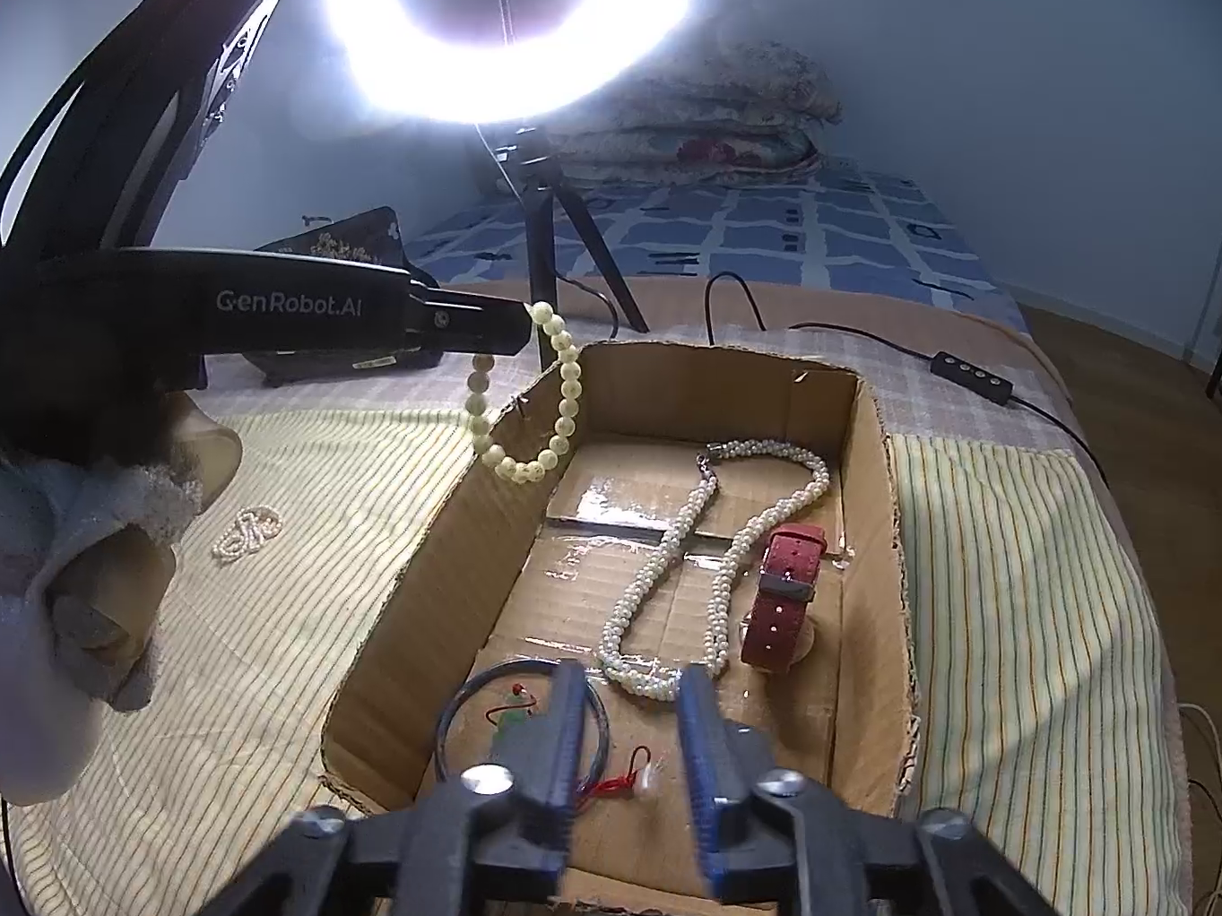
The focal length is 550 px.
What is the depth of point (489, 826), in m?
0.067
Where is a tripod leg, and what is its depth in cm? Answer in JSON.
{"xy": [571, 196], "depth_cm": 37.2}
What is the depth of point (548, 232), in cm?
37.0
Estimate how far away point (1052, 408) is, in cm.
33.2
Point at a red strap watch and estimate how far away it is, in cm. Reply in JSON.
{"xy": [795, 544], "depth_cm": 19.4}
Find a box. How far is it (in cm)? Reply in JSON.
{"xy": [516, 569], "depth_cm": 27.0}
